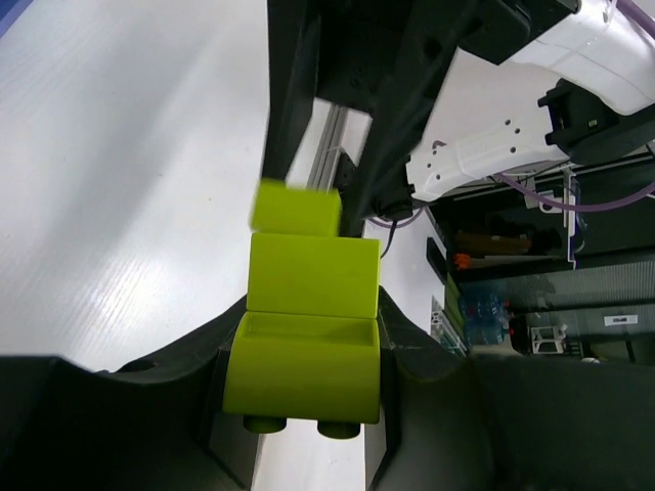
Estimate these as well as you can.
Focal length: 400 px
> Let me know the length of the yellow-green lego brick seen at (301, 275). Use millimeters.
It's 31 mm long.
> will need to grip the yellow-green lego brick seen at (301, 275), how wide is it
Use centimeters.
It measures about 1.9 cm.
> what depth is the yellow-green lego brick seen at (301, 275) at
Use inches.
Around 3.8 in.
